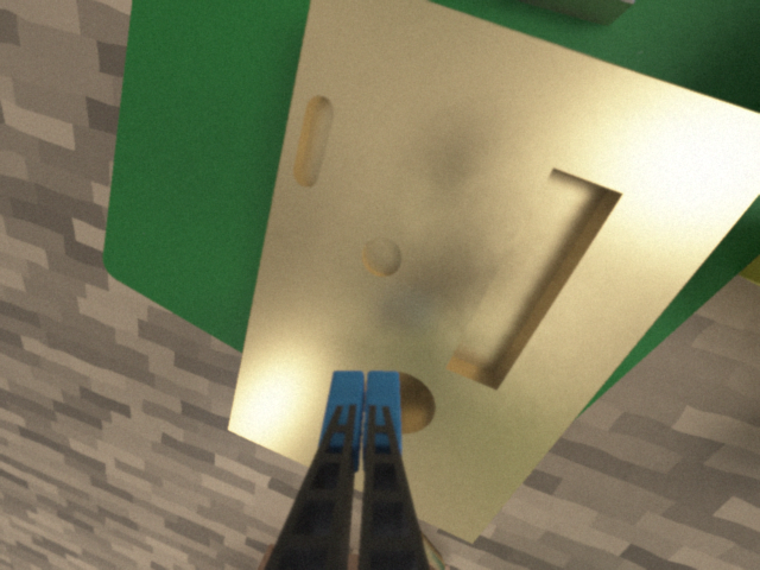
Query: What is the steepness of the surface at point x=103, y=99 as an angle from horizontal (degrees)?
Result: 0
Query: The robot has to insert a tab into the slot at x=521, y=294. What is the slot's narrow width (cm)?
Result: 2.1
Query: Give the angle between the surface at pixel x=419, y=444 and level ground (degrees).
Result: 0
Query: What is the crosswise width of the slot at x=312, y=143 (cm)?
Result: 1.0
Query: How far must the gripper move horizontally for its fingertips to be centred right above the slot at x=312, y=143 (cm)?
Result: 7.8
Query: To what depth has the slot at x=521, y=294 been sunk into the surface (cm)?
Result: 1.1
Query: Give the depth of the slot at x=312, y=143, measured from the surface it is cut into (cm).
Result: 0.6
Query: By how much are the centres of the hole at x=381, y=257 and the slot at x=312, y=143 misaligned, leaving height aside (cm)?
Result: 4.5
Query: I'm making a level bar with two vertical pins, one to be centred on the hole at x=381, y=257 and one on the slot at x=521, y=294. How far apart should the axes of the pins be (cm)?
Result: 5.0
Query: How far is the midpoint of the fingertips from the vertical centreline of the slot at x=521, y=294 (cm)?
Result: 5.5
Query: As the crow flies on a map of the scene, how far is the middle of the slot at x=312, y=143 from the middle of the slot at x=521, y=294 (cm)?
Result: 8.7
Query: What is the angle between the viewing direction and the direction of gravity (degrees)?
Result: 24
